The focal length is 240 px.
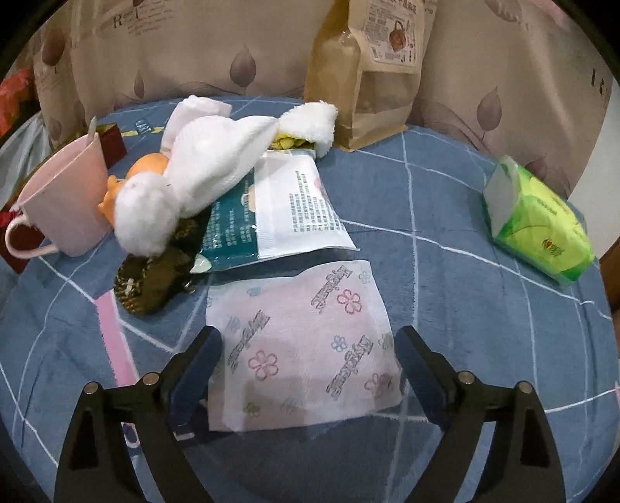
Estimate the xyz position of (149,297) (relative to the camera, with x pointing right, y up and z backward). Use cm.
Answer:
(-8.7, -1.9, -11.0)

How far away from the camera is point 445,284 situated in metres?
0.15

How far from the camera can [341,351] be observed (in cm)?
10.9

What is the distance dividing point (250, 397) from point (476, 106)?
482 millimetres

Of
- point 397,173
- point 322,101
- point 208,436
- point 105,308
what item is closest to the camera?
point 208,436

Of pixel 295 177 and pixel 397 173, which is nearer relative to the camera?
pixel 295 177

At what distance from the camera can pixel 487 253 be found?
0.17 meters

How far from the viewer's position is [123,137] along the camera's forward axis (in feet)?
0.91

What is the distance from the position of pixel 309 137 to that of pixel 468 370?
8.47 inches

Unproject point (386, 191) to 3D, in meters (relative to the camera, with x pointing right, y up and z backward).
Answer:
(0.070, 0.064, -0.201)

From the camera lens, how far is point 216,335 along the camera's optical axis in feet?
0.33

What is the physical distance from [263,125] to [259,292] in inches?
3.86

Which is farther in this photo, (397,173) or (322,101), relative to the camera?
(397,173)

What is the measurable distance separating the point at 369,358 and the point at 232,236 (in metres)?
0.10

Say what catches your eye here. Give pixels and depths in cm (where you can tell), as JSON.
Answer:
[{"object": "orange toy", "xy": [147, 166]}, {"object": "pink mug", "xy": [66, 205]}, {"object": "white plush toy", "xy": [217, 155], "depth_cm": 11.7}, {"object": "green tissue pack", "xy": [539, 224]}, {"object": "brown paper bag", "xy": [372, 70], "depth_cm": 17.1}, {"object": "dark pouch", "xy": [155, 279], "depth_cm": 11.2}]

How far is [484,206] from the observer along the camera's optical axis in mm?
210

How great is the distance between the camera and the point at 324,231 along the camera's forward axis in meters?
0.13

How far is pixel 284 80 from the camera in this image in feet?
1.09
